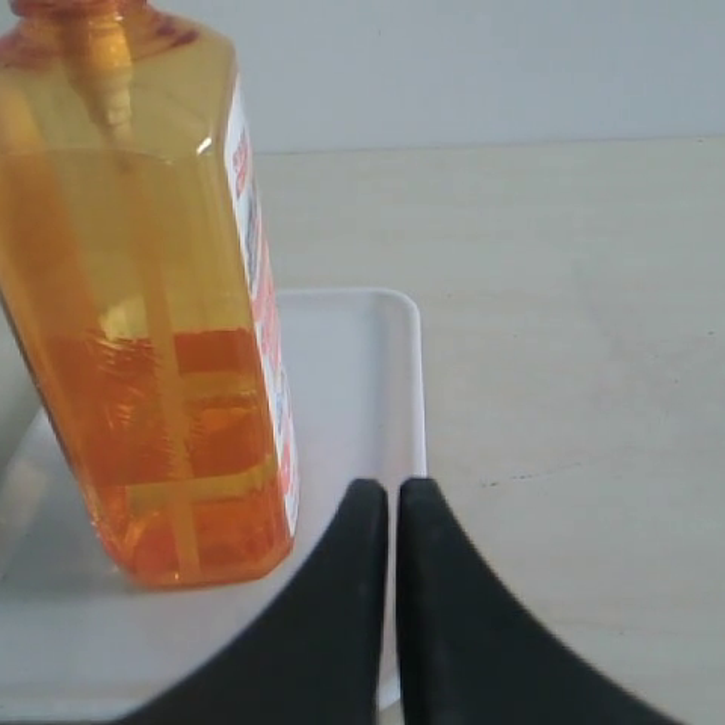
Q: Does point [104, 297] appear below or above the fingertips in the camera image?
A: Above
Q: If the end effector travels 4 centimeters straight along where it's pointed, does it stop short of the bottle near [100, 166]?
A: Yes
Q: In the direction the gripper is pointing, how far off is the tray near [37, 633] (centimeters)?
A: 13.7 centimeters
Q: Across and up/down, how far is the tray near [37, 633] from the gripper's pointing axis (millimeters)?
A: Left: 142 millimeters, then down: 144 millimeters
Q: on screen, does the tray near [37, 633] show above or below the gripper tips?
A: Below
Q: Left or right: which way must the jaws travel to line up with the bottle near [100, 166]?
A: Left
